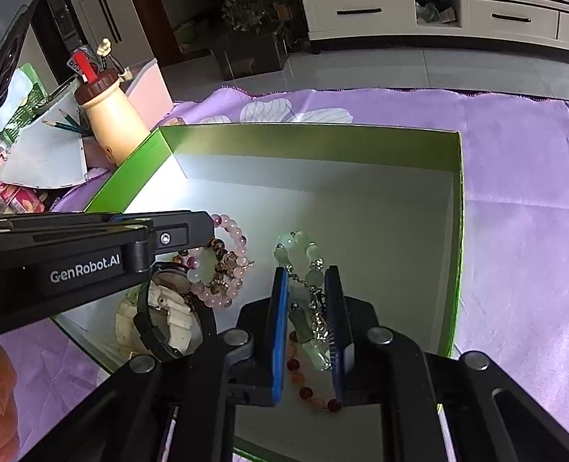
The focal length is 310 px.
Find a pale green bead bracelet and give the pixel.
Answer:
(301,248)

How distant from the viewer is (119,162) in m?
0.358

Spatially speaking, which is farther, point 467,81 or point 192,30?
point 192,30

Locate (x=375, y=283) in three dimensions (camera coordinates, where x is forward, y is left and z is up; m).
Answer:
(0.206, -0.061, -0.036)

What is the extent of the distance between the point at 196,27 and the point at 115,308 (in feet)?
10.777

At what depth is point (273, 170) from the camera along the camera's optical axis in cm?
27.1

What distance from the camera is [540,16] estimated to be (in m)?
0.899

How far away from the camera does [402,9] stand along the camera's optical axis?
1.205 m

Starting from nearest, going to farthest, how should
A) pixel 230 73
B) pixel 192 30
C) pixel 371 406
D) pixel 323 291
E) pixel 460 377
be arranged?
1. pixel 460 377
2. pixel 323 291
3. pixel 371 406
4. pixel 230 73
5. pixel 192 30

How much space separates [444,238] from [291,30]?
70.46 inches

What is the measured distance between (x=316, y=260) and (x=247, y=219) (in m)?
0.147

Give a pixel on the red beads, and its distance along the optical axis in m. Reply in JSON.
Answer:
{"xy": [309, 391], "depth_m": 0.170}

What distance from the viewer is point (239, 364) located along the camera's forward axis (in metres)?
0.075

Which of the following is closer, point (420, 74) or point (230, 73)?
point (420, 74)

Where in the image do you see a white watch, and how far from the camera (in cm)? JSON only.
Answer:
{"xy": [159, 313], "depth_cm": 19.3}

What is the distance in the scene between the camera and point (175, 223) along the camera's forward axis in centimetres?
14.5

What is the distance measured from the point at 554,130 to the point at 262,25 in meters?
1.730

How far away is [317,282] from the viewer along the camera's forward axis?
0.434 ft

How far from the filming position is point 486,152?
252mm

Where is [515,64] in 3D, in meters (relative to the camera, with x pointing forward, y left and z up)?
(1.106, -1.170, 0.821)
